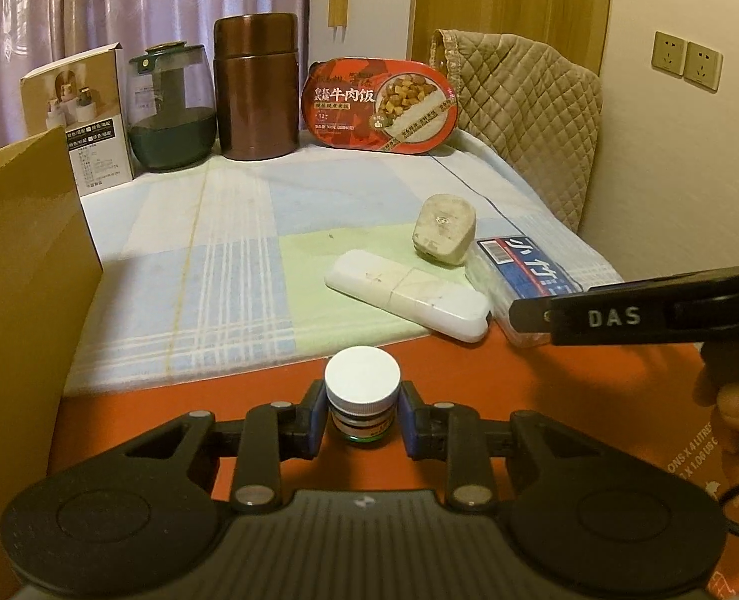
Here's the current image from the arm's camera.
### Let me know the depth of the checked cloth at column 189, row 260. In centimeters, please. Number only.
26.6

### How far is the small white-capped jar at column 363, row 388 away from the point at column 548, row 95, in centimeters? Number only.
68.4

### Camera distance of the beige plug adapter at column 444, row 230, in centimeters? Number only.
26.8

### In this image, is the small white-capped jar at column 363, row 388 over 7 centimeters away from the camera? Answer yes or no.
Yes

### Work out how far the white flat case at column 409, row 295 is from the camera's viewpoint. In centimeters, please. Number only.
22.7

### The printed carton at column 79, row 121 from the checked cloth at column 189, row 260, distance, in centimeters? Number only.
27.2

